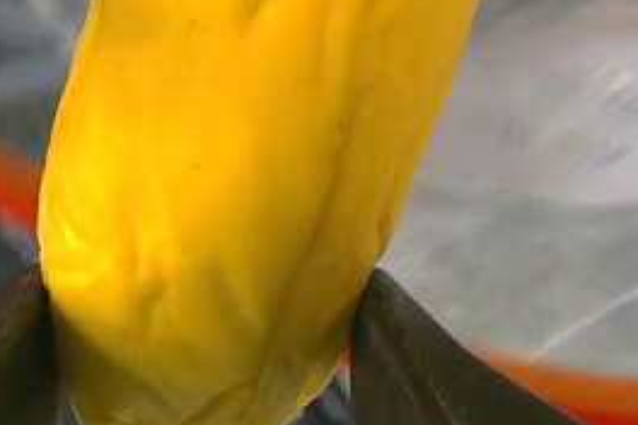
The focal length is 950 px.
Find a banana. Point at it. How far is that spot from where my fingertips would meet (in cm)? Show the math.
Where the fingertips would meet: at (204, 287), depth ≈ 14.9 cm
Banana: at (267, 54), depth ≈ 9.5 cm
Forward = object depth − fingertip depth = 9.5 − 14.9 = -5.4 cm
Right of the fingertips ≈ 0.8 cm
Down from the fingertips ≈ -3.0 cm
Total distance = √(forward² + right² + down²) = √((-5.4)² + 0.8² + (-3.0)²) = 6.2 cm
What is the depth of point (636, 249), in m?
0.260
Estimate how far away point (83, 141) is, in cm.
10.8
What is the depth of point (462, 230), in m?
0.287
